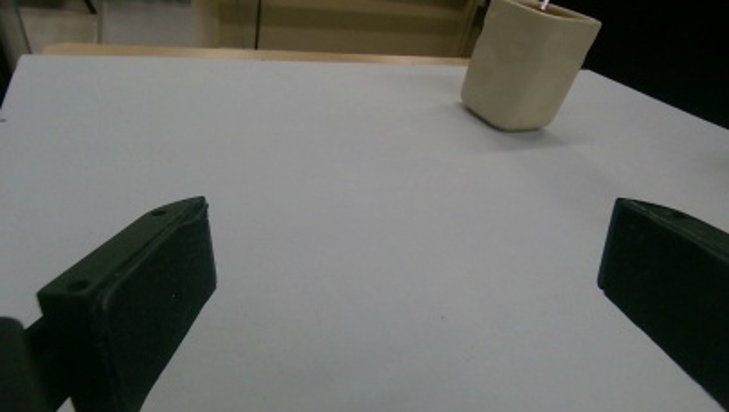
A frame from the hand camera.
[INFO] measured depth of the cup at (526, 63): 13.4 inches
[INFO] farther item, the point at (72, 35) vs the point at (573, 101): the point at (72, 35)
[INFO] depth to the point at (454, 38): 75.1 inches
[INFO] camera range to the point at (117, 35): 89.0 inches
